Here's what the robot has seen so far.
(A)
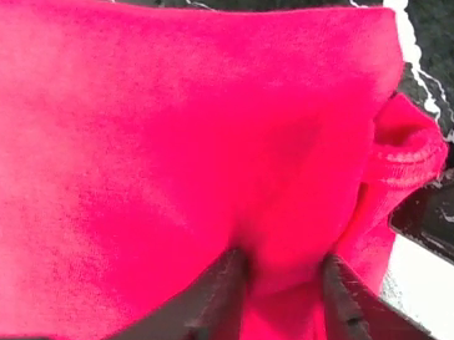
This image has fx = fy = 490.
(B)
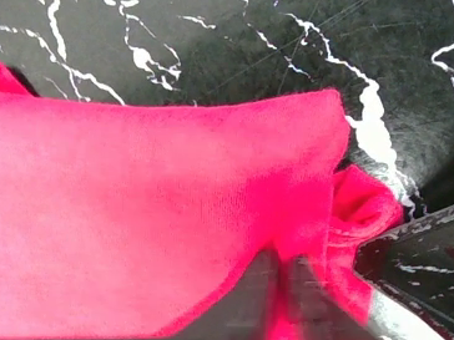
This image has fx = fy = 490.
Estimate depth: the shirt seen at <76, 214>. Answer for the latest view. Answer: That's 14.2cm.
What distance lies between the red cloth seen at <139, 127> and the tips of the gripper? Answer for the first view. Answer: Around 5.9cm to the red cloth seen at <139, 127>.
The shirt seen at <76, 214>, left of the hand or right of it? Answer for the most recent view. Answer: Easy: left.
